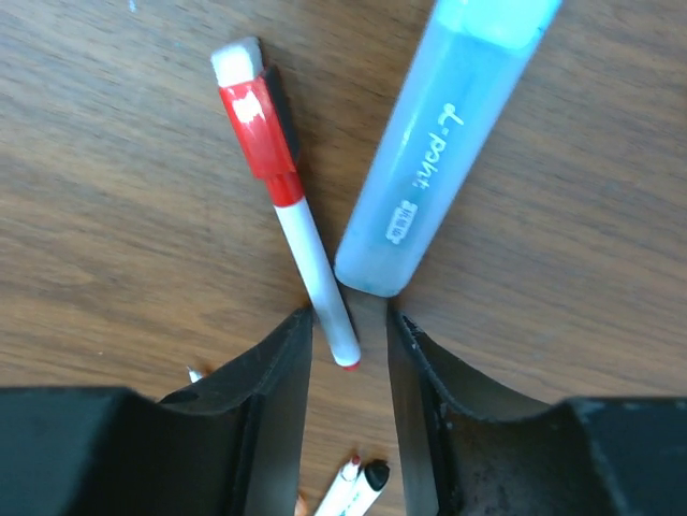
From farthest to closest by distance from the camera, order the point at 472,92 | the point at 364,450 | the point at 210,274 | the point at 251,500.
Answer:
1. the point at 364,450
2. the point at 210,274
3. the point at 472,92
4. the point at 251,500

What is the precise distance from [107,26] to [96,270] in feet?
0.26

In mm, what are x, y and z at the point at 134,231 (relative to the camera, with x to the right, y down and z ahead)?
(-69, -11, 134)

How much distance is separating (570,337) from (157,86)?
0.513 ft

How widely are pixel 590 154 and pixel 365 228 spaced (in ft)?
0.21

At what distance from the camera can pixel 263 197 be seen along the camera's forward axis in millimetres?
125

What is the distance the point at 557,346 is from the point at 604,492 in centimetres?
14.2

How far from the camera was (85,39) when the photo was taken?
0.10 metres

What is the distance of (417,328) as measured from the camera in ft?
0.38

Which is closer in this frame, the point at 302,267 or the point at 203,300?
the point at 302,267

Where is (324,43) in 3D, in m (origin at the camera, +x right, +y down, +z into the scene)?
(-0.007, -0.053, 0.100)

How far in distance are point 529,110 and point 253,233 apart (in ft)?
0.28

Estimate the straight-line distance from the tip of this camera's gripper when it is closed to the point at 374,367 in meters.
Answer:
0.03

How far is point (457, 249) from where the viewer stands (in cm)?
13.4

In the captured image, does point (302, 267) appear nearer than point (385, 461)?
Yes

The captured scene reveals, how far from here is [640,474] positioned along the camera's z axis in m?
0.03

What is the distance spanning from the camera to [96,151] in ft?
0.39

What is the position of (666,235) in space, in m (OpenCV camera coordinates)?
(0.096, -0.009, 0.128)

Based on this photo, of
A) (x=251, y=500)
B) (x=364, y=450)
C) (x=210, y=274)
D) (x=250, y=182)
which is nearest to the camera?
(x=251, y=500)

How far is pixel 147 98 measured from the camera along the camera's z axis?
109mm

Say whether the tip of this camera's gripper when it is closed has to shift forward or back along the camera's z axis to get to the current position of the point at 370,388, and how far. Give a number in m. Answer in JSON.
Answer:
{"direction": "forward", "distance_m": 0.027}

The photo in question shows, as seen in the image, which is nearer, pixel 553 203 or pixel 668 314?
pixel 553 203

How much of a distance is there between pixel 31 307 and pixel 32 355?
29mm

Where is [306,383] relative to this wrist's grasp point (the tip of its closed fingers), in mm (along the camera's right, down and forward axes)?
(-12, 17, -24)

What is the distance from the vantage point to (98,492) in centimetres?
3.1

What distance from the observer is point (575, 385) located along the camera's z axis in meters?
0.17

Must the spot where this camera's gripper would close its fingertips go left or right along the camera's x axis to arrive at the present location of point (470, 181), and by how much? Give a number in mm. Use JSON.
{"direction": "right", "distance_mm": 35}
